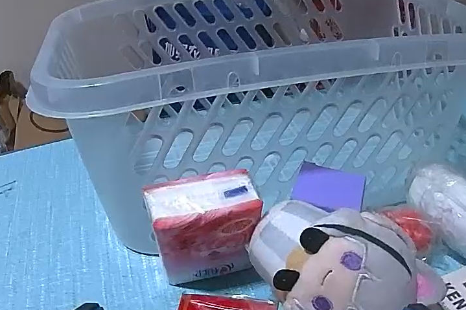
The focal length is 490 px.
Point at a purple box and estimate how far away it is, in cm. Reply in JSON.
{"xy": [328, 186], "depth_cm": 26.4}
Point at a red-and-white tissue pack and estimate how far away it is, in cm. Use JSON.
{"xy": [202, 226], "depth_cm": 23.2}
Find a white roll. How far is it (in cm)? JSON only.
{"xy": [458, 211], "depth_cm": 26.9}
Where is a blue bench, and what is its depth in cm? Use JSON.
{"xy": [5, 231], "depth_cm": 32.9}
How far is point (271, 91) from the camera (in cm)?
24.0
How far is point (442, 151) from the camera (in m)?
0.310
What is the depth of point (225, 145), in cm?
25.7
